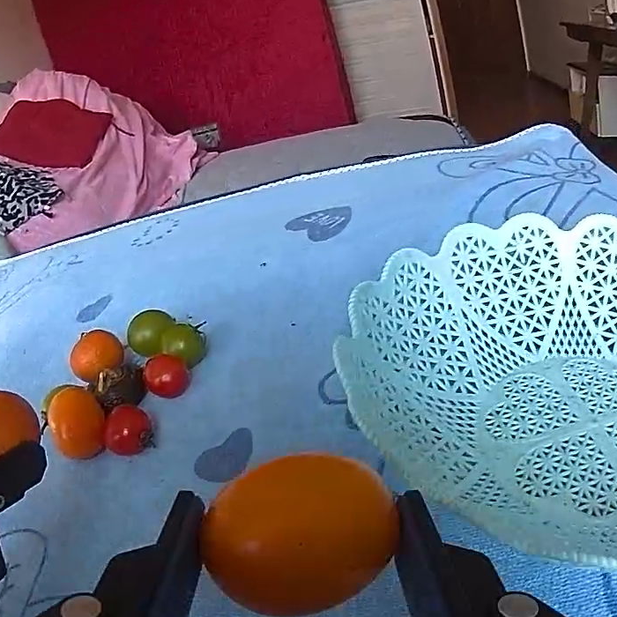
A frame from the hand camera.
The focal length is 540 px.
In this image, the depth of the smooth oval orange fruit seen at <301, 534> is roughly 105 mm.
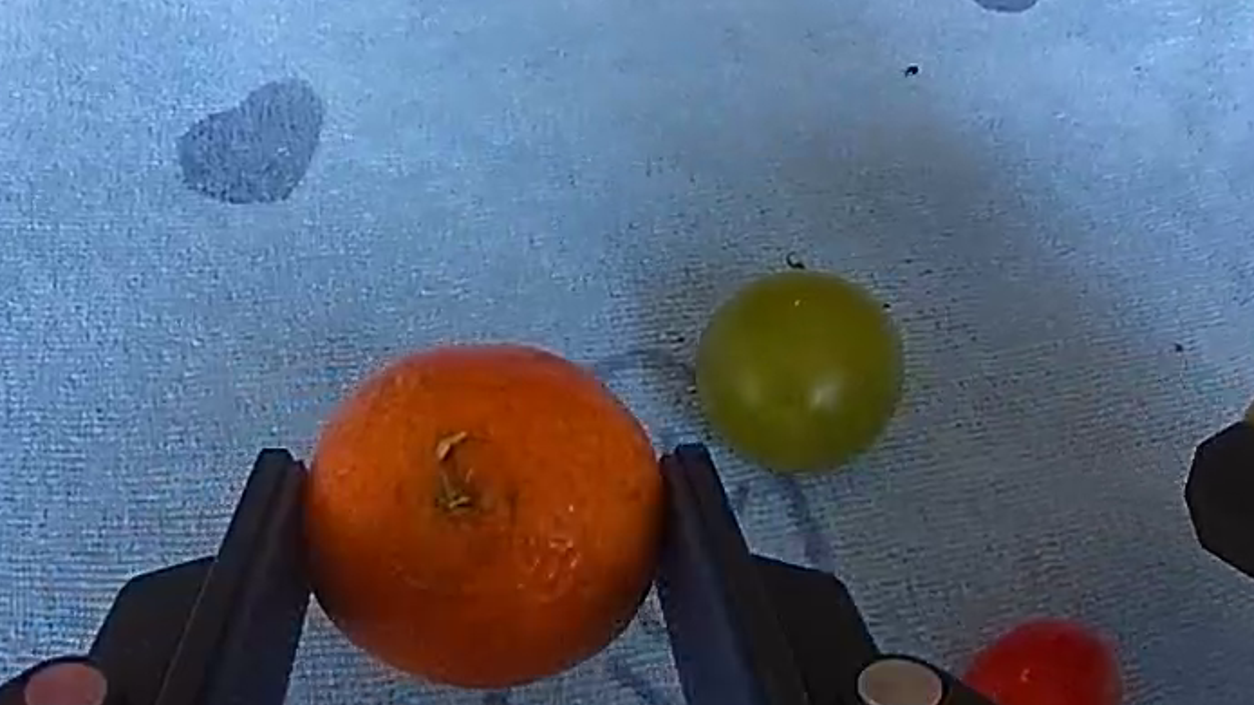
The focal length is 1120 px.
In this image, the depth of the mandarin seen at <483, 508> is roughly 105 mm.
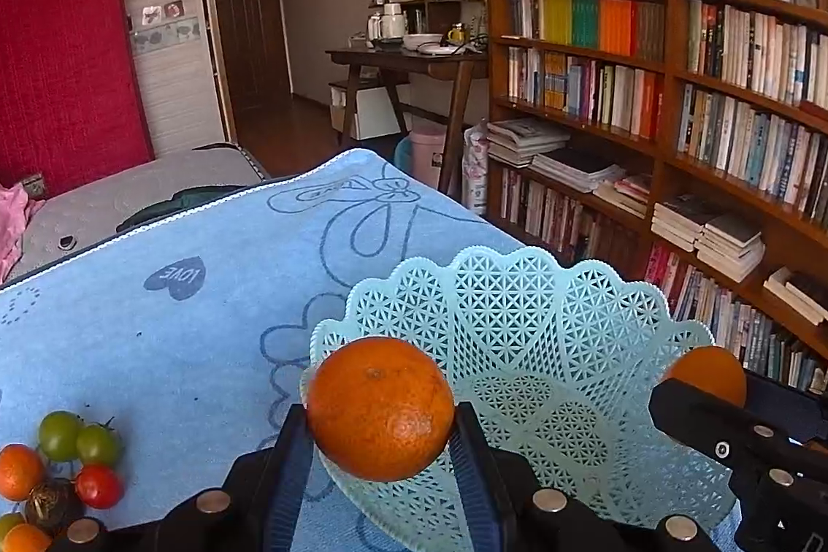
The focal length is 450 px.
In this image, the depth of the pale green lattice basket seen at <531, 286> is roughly 284 mm.
